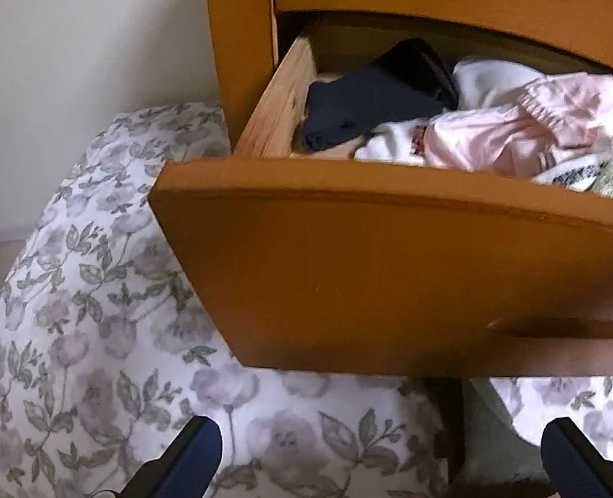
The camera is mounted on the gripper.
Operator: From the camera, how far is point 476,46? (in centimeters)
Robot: It's about 29.3 cm away.
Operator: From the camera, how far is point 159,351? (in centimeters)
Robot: It's about 37.3 cm away.
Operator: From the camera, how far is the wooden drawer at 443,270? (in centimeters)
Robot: It's about 13.3 cm away.
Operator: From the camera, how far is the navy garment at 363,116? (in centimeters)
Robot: It's about 27.6 cm away.
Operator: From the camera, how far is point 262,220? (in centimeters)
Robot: It's about 12.5 cm away.
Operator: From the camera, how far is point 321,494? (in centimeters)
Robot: It's about 27.4 cm away.
